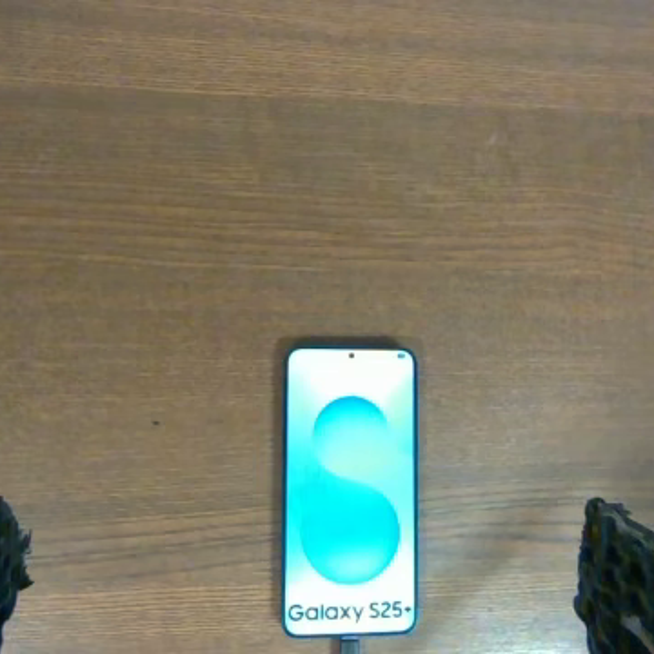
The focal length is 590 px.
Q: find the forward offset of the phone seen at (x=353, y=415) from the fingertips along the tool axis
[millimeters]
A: 206 millimetres.
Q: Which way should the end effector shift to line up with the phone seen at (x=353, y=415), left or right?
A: Right.
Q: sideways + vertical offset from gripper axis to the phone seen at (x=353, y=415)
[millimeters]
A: Right 24 millimetres, then down 118 millimetres.
